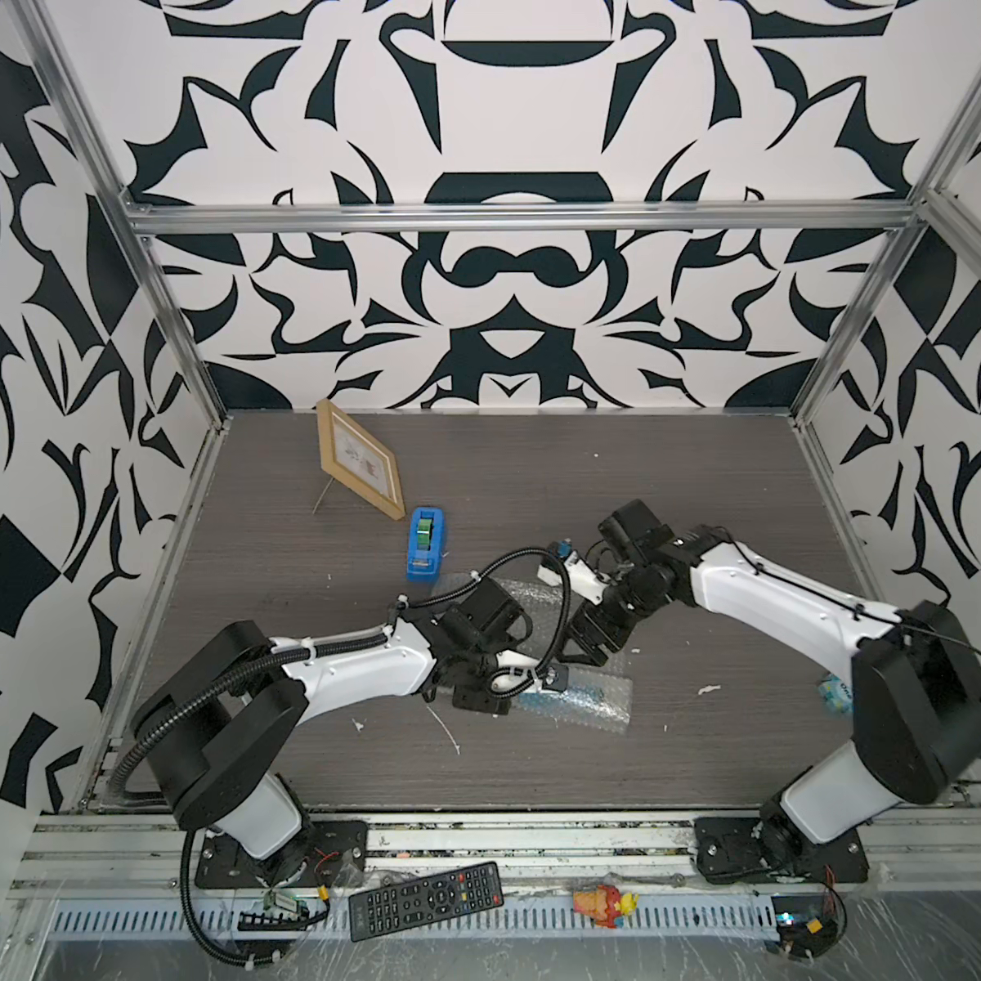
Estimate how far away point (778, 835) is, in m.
0.661
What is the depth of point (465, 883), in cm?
72.5
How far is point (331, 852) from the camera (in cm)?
73.8
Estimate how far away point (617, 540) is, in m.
0.737
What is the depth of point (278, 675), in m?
0.483
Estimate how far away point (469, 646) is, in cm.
68.8
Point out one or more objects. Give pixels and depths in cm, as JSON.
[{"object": "black remote control", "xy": [447, 893], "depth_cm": 71.7}, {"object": "wooden picture frame", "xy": [352, 455], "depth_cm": 102.2}]
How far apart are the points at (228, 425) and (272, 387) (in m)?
0.117
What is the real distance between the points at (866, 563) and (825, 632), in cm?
69.3
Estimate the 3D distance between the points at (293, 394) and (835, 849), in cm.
112.9
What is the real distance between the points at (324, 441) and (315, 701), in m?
0.538
